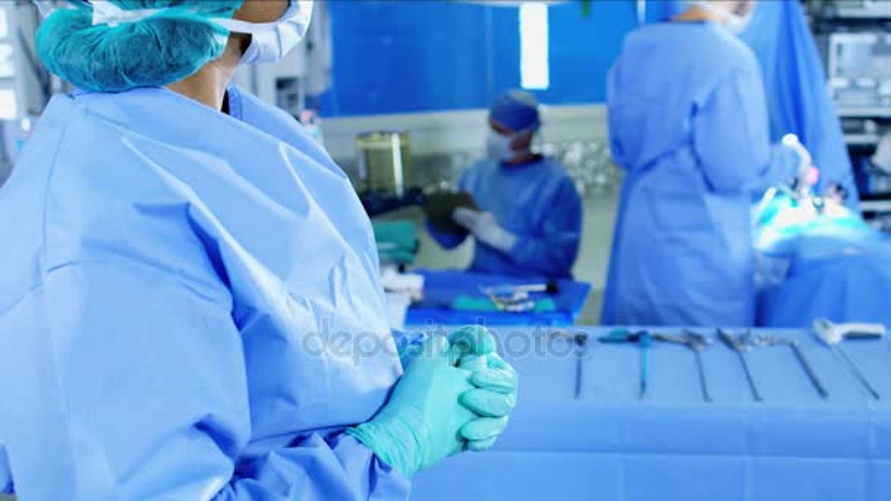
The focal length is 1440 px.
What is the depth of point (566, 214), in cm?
548.3
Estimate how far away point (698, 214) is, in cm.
480.1
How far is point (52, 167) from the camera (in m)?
2.671
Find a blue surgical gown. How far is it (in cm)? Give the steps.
Location: (688, 177)
Opposite edges: (682, 324), (693, 25)
Apparent size = √((693 - 682)² + (324 - 25)²) = 299 px
True size ≈ 100.1 cm
Depth = focal length · true size / apparent size = 1440 · 100.1 / 299 = 482.1 cm
